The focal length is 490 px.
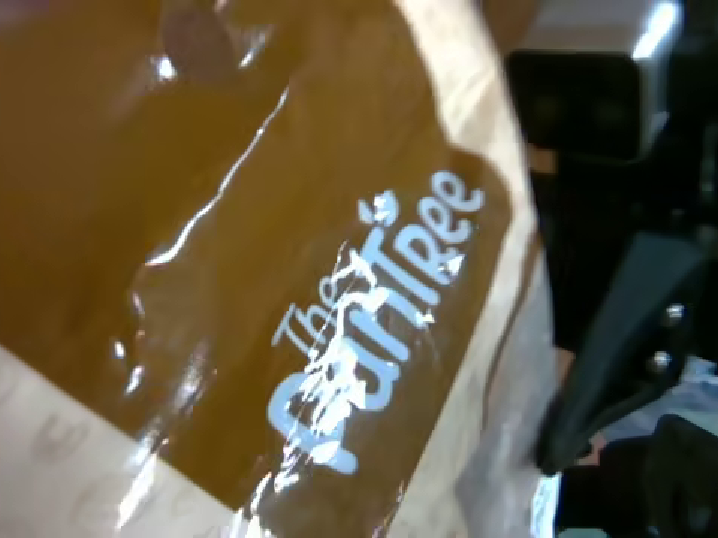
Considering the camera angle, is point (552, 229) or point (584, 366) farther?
point (552, 229)

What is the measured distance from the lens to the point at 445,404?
101 mm

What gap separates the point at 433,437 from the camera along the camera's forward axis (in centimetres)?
10.0

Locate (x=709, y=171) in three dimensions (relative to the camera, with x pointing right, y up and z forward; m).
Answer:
(0.109, 0.030, 0.143)

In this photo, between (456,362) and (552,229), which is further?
(552,229)

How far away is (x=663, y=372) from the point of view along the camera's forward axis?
0.140 meters

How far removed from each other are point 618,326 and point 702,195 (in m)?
0.055

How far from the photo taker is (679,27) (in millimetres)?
118

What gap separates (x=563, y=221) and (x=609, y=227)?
0.017m

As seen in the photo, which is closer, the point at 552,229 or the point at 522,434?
the point at 522,434

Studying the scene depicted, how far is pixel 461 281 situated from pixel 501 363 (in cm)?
2.4

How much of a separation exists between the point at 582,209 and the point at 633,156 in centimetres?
2.6

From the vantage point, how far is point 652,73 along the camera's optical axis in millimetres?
118

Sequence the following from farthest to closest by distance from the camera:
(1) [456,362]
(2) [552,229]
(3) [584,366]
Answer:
(2) [552,229]
(3) [584,366]
(1) [456,362]

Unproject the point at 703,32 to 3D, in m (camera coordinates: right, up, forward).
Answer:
(0.089, 0.061, 0.119)

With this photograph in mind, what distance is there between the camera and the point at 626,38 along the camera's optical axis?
11.8cm

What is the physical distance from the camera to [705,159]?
14.1 centimetres

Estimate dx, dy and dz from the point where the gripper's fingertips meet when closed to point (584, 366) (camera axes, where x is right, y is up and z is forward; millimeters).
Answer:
(58, 7, 35)

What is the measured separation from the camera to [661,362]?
138 mm

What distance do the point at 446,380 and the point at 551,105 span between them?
3.52 inches

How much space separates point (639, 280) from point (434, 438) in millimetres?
82

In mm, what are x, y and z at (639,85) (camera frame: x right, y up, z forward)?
(71, 47, 119)

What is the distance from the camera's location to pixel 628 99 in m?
0.123

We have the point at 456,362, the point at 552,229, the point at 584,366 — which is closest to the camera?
the point at 456,362

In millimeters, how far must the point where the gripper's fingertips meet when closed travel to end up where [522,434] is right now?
46
